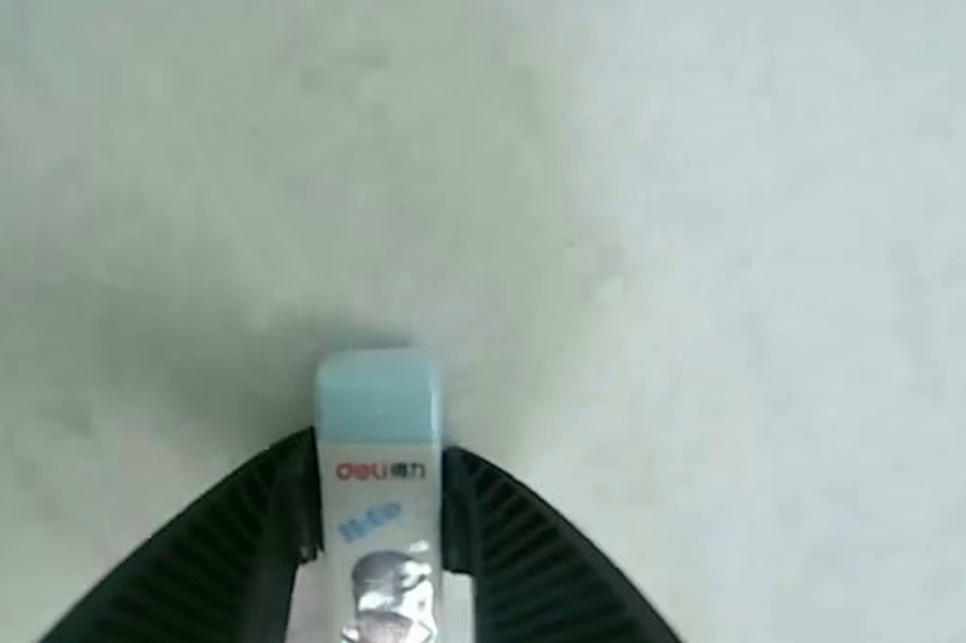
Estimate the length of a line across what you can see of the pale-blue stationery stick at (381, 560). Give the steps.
True size ≈ 1.7 cm
Edges: (326, 561), (439, 559)
Apparent size = √((439 − 326)² + (561 − 559)²) = 113 px
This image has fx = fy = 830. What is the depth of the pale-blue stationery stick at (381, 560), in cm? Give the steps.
Distance from the camera = focal length × true size ÷ apparent size = 830 × 1.7 ÷ 113 = 12.5 cm
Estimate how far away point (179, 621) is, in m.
0.091
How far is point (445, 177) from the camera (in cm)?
13.2
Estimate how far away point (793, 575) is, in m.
0.149
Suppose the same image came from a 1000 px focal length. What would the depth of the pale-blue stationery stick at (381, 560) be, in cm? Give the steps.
Distance from the camera = focal length × true size ÷ apparent size = 1000 × 1.7 ÷ 113 = 15.0 cm
